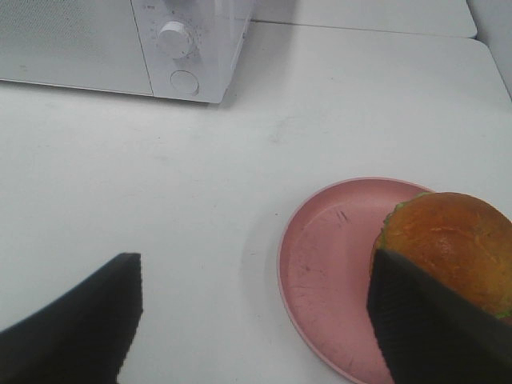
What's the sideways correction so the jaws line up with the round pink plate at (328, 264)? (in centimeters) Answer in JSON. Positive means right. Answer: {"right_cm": 7.4}
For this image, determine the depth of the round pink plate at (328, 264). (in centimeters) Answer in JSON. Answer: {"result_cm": 38.5}
